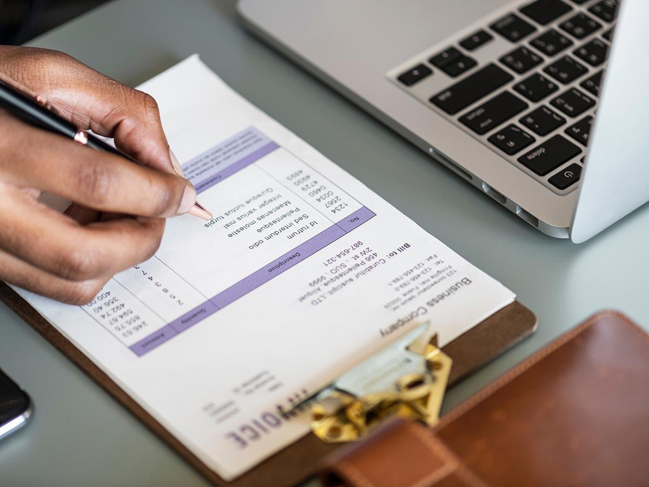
What distance is the black laptop key located at (470, 89) from the camera at? Use millimeters. 581
Any idea how far the purple header row located at (253, 280) is from the black laptop key located at (470, 89)? Use millimeters. 154
Tell me how far into the scene the gold clipboard clip located at (385, 388) sits, measured from the camera. Use millimeters. 460
Find the real distance, not the image one, between the gold clipboard clip located at (385, 388) and the point at (424, 213). Use millimeters. 117
The point at (477, 1) is less than 400 mm from camera, true? True or false? False
Let me check the distance from the printed invoice form located at (262, 281) to the point at (349, 111). Use millimeters. 131
